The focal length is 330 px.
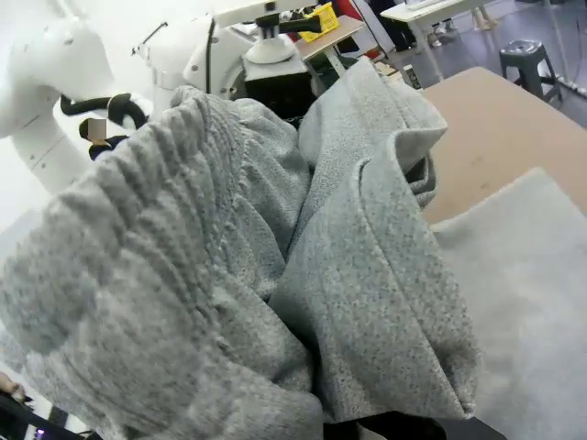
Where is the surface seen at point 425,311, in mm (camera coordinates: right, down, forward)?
(35, 22, 82)

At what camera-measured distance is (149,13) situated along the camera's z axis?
8.628 ft

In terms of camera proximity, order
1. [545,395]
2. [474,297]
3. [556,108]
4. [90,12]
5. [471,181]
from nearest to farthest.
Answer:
1. [545,395]
2. [474,297]
3. [471,181]
4. [556,108]
5. [90,12]

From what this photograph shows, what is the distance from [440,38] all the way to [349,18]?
193.8 cm

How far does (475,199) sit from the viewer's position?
0.36m

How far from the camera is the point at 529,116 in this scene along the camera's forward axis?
1.288ft

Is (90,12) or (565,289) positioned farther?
(90,12)

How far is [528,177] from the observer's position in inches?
12.85

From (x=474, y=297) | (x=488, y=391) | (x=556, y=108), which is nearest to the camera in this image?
(x=488, y=391)

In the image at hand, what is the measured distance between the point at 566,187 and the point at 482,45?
3.27 meters

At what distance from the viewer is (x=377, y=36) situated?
354.0 centimetres

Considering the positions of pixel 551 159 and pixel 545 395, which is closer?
pixel 545 395

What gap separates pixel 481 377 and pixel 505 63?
203.8 centimetres

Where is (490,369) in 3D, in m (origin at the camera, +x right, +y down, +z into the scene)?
(0.161, 0.115, 0.222)

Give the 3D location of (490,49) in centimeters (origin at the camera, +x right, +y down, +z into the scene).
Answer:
(185.4, -170.2, 242.0)

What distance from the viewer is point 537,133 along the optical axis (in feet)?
1.19

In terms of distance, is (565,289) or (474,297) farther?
(474,297)

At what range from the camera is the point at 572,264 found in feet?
0.75

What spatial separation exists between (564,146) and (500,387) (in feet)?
1.04

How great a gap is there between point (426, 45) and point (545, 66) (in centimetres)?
84.7

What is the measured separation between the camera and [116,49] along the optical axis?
2.65 meters

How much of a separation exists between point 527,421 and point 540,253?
6.38 inches

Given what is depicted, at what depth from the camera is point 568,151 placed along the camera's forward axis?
0.31 metres
